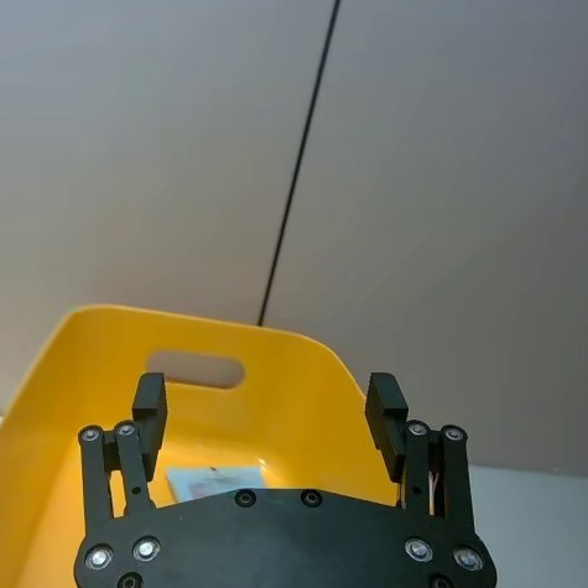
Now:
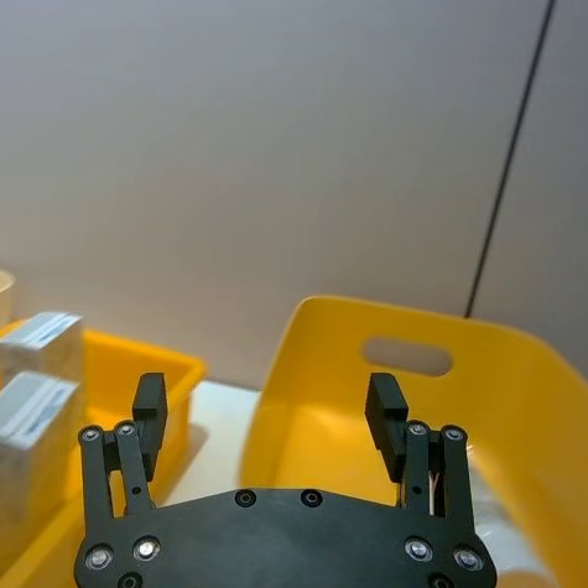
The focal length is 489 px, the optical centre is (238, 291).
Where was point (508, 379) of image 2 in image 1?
[297, 389]
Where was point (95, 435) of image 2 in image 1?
on the gripper
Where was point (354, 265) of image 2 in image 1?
[136, 267]
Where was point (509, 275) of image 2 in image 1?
[300, 280]
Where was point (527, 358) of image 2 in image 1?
[316, 368]
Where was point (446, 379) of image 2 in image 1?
[237, 392]
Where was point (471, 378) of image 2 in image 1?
[262, 389]
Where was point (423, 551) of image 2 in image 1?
on the gripper
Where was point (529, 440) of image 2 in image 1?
[315, 455]
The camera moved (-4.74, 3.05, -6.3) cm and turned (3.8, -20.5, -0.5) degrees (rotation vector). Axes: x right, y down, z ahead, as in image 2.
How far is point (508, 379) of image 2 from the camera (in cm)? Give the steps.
In image 1: (297, 389)
Lens distortion: small
With the camera's turn undone = (297, 389) rotated by (-3.8, 20.5, 0.5) degrees = (493, 439)
Parallax in y = 439 - 379 = 60 px
Pixels from centre = 439 - 291 = 148 px
Depth = (focal length × move down - pixels from centre × move ahead) / parallax = (489 × 3.05 - 148 × (-6.3)) / 60 = (1491.45 - (-932.4)) / 60 = 2423.85 / 60 = 40.4 cm
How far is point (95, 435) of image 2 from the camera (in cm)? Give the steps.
In image 1: it moves with the camera, so can't triangulate
Depth by eye ≈ 14.5 cm
